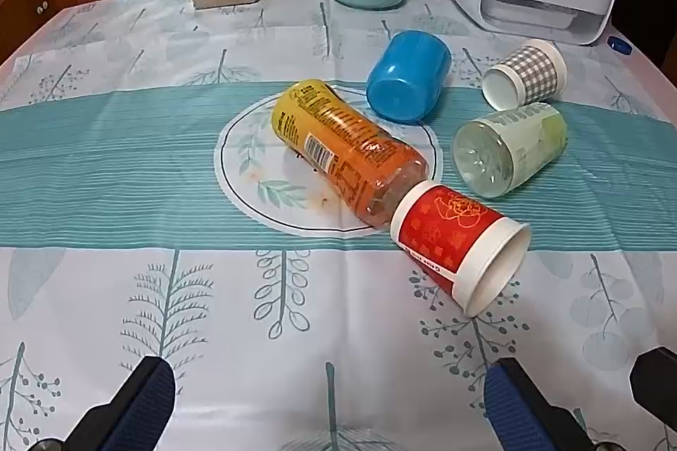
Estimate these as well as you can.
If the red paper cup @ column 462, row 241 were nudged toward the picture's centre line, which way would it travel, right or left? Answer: left
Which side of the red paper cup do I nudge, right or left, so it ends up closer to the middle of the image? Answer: right
